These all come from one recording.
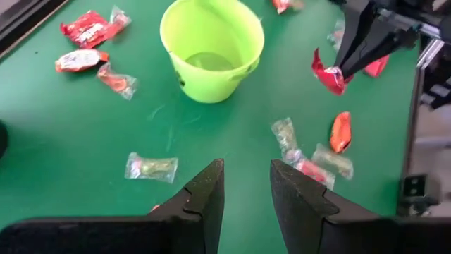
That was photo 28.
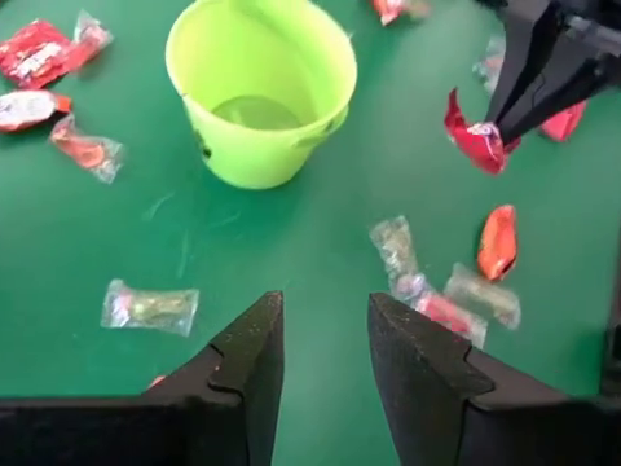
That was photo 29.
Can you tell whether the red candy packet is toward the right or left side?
right

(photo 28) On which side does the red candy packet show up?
right

